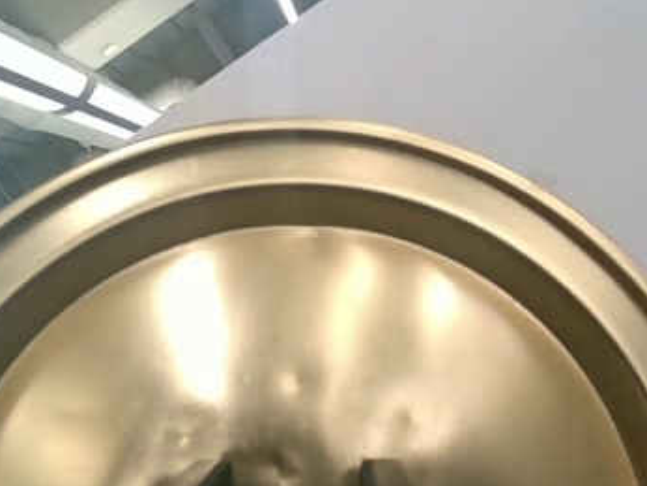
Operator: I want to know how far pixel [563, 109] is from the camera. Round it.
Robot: 0.5m
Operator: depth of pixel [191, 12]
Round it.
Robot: 3.0m
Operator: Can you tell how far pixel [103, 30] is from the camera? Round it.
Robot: 2.7m
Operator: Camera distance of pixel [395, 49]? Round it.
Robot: 0.5m
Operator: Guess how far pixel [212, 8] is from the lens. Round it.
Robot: 3.0m
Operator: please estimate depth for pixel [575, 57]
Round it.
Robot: 0.5m
